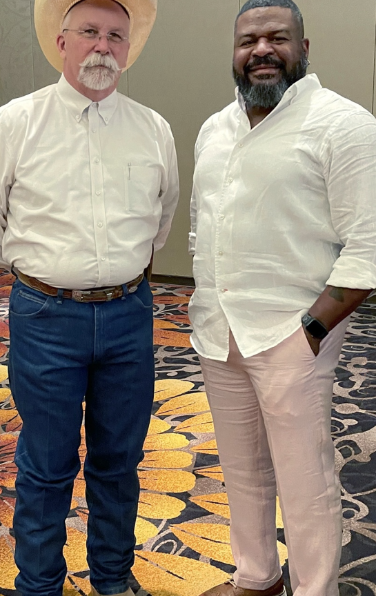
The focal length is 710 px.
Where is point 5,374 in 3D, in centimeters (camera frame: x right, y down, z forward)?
(-104, 44, 406)

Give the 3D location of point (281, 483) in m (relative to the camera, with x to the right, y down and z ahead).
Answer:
(0.23, 0.47, 1.80)

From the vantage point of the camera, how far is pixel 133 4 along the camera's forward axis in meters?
1.91

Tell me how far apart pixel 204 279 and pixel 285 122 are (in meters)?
0.45

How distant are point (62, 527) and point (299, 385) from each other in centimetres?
75

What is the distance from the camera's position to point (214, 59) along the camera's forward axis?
19.7ft

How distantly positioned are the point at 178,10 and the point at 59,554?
521 cm

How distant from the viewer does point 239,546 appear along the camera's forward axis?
80.5 inches

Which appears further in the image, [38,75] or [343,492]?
[38,75]

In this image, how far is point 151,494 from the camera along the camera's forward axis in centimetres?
272

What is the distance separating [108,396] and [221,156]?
70cm

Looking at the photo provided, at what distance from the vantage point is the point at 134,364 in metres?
1.90

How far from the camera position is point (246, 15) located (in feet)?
5.80

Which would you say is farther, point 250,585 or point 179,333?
point 179,333

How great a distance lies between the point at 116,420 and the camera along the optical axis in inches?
75.3

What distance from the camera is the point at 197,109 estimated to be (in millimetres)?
6202

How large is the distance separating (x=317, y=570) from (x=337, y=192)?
0.93 meters

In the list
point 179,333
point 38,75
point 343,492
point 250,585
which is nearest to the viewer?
point 250,585

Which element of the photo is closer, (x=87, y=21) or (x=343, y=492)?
(x=87, y=21)

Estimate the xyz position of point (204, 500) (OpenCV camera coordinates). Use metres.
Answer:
(0.06, 0.76, 2.67)

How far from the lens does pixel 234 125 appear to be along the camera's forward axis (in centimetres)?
187

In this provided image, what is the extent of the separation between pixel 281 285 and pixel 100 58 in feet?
2.38

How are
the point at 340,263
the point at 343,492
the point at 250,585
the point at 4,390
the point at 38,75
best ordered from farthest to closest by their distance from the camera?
the point at 38,75
the point at 4,390
the point at 343,492
the point at 250,585
the point at 340,263
